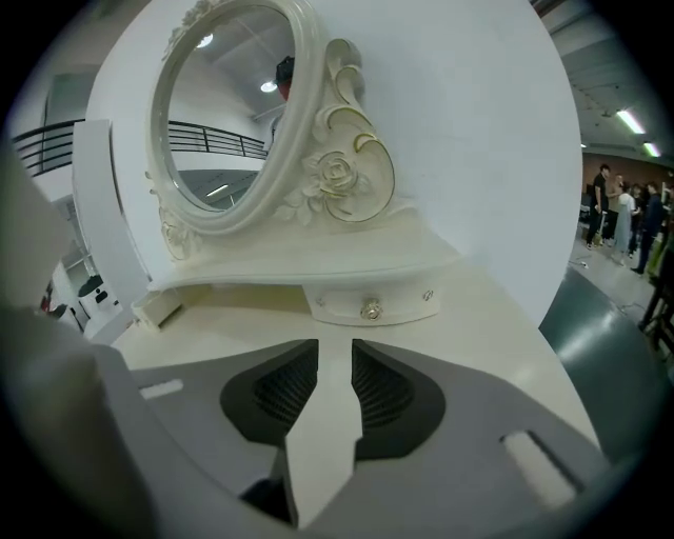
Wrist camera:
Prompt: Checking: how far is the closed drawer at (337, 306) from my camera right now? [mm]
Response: 203 millimeters

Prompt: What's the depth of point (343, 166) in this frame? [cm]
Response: 21.0 centimeters

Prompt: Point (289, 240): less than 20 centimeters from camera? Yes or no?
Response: No

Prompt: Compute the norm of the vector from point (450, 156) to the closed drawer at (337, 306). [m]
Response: 0.308 meters

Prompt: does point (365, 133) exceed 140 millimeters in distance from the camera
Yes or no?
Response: Yes

